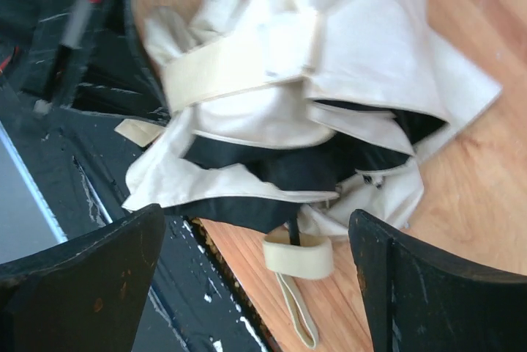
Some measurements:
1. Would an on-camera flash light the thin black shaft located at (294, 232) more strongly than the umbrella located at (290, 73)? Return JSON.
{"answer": "no"}
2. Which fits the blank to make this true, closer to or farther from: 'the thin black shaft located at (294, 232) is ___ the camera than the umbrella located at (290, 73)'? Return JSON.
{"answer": "farther from"}
